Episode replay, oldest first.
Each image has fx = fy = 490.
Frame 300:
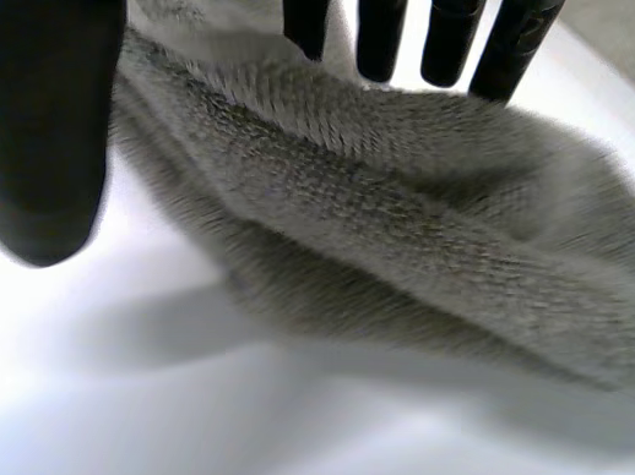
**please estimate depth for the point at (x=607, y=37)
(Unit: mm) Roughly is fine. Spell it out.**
Six hundred fifty-five millimetres

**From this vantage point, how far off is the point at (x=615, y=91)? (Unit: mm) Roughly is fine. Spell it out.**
Five hundred eighty-seven millimetres

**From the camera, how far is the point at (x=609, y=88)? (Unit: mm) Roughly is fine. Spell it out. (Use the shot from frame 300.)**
Five hundred eighty-one millimetres

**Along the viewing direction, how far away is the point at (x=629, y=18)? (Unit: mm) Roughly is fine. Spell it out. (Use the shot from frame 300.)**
Six hundred thirty-one millimetres

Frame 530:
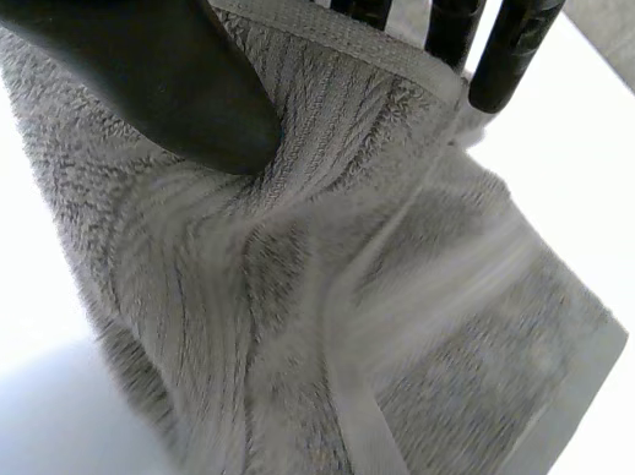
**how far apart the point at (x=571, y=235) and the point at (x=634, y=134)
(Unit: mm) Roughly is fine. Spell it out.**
Two hundred twenty-eight millimetres

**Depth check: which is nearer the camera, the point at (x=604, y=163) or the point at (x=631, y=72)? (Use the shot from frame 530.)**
The point at (x=604, y=163)

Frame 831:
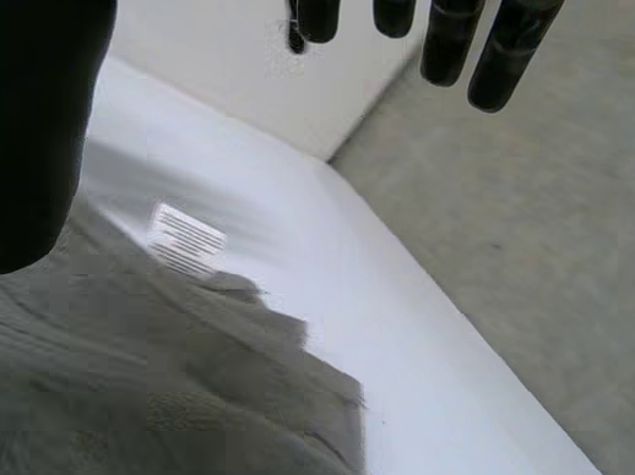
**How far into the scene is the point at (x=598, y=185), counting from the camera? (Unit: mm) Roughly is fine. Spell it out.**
Six hundred eighteen millimetres

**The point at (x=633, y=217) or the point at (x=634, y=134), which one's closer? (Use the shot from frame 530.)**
The point at (x=633, y=217)

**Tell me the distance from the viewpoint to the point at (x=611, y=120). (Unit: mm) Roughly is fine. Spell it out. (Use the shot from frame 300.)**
Five hundred eight millimetres

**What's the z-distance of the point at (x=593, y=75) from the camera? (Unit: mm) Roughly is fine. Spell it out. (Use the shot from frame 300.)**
Five hundred ninety-one millimetres

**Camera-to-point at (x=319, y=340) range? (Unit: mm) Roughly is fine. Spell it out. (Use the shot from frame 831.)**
Three hundred eighty-eight millimetres

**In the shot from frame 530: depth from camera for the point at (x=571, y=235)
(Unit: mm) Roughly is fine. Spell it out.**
Three hundred seventy-one millimetres

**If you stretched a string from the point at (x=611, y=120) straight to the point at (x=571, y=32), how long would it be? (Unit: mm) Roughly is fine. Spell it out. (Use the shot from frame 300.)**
Two hundred fifty-two millimetres

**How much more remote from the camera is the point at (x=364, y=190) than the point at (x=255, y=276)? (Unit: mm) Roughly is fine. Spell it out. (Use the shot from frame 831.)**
Four hundred sixty-eight millimetres

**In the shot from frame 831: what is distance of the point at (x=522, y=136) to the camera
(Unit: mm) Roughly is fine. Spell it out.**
Six hundred ninety-nine millimetres

